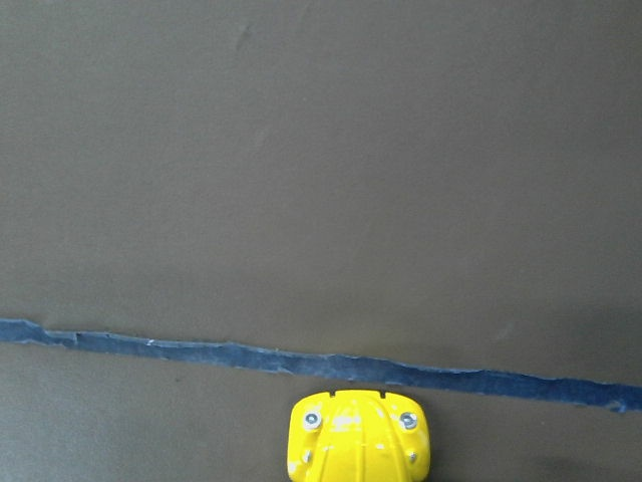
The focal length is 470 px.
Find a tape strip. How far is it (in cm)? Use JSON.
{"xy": [616, 397], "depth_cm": 17.1}
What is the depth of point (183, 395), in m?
0.172
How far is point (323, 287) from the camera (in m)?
0.163
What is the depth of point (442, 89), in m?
0.150
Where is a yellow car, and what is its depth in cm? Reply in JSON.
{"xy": [364, 436], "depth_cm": 15.1}
